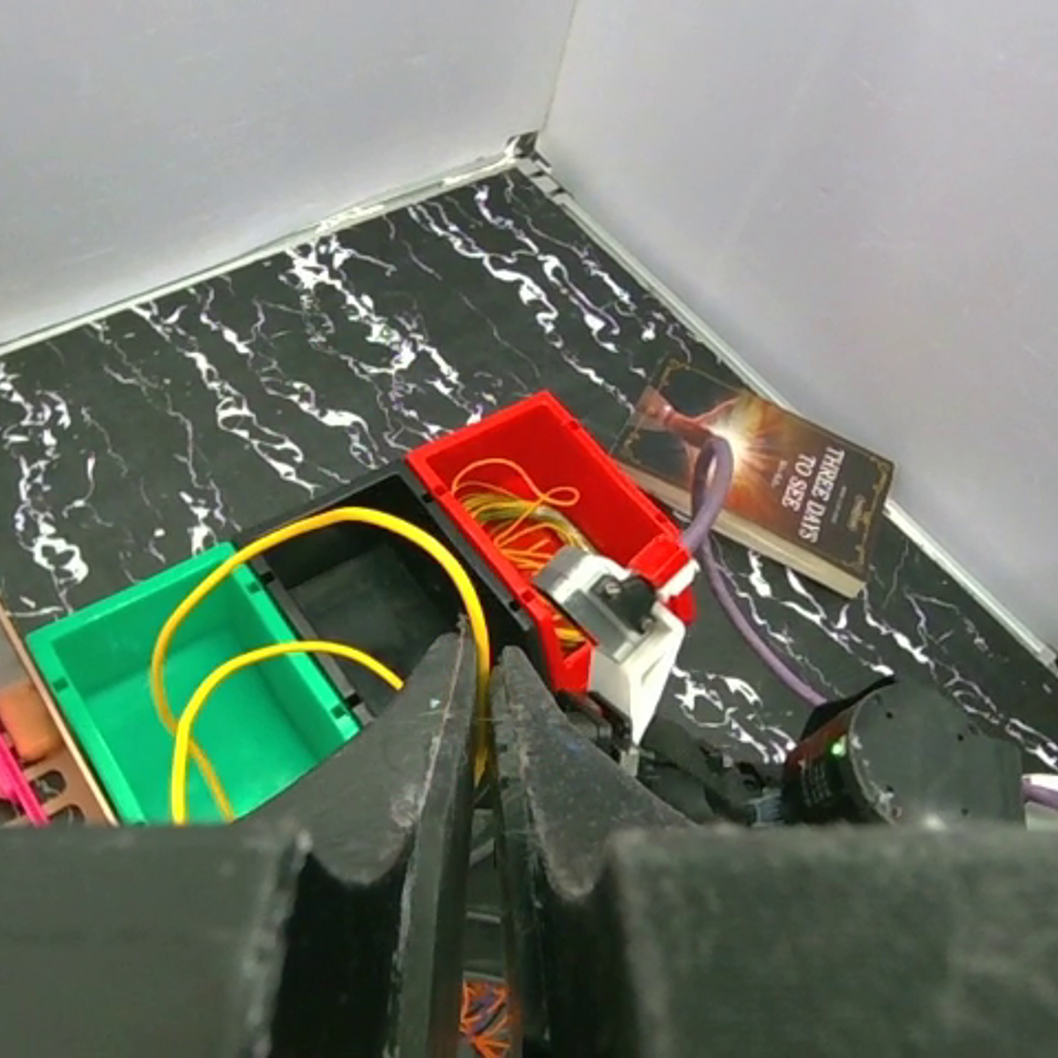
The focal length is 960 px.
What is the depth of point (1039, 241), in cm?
61.5
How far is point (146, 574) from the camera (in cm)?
61.6
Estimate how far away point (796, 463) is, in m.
0.755
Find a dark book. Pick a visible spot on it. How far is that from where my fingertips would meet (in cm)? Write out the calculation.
Where the fingertips would meet: at (478, 652), depth ≈ 14.9 cm
Dark book: at (805, 497), depth ≈ 73.8 cm
Ahead = object depth − fingertip depth = 73.8 − 14.9 = 58.9 cm
Right of the fingertips ≈ 24.3 cm
Down from the fingertips ≈ -5.0 cm
Distance = √(ahead² + right² + down²) = √(58.9² + 24.3² + (-5.0)²) = 63.9 cm
